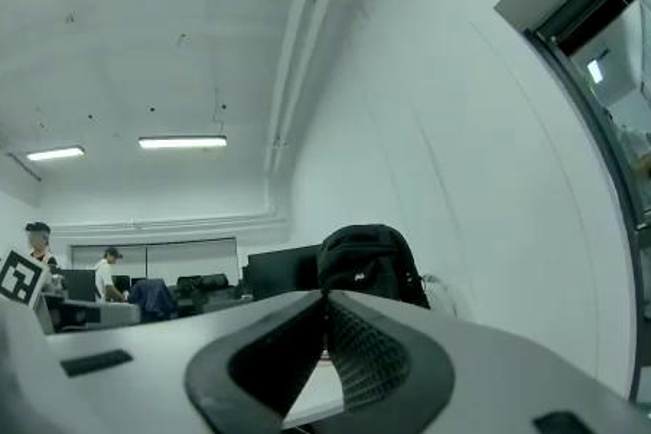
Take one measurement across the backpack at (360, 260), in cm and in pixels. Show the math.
True size ~ 29.7 cm
Opposite edges: (318, 256), (414, 267)
Apparent size = sqrt((414 - 318)**2 + (267 - 256)**2) = 97 px
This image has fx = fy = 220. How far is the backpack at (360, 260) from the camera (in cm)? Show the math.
Distance from the camera = focal length * true size / apparent size = 220 * 29.7 / 97 = 67.4 cm
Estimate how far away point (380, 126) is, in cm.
130.1
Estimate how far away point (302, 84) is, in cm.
220.5
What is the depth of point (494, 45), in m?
0.569
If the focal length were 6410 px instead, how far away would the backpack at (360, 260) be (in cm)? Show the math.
Distance from the camera = focal length * true size / apparent size = 6410 * 29.7 / 97 = 1962.6 cm
